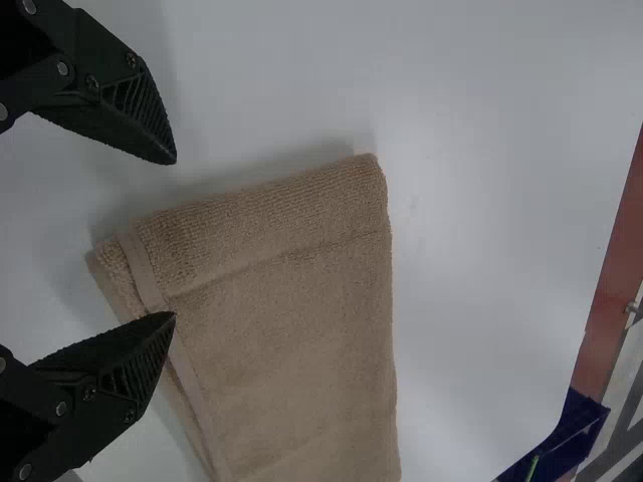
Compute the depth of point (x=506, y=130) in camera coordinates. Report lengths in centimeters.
32.8
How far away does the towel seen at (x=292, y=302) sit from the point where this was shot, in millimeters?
260
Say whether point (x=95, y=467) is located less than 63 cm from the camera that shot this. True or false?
True
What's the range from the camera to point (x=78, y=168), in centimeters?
19.0
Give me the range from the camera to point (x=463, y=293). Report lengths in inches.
15.7
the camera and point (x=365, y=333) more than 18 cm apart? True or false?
True
